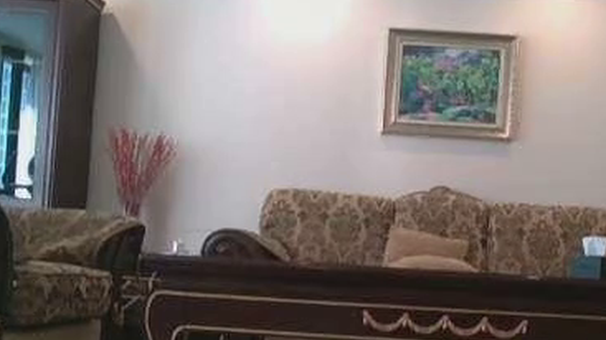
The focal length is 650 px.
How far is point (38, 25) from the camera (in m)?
3.653
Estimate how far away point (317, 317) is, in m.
1.811
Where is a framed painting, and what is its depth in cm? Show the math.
Position in the image: (453, 80)
Opposite edges: (386, 80), (515, 88)
Span in pixels = √((515 − 386)² + (88 − 80)²) = 129 px
True span ≈ 79.5 cm
Depth = focal length × true span / span in pixels = 650 × 79.5 / 129 = 400.6 cm
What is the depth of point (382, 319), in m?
1.809
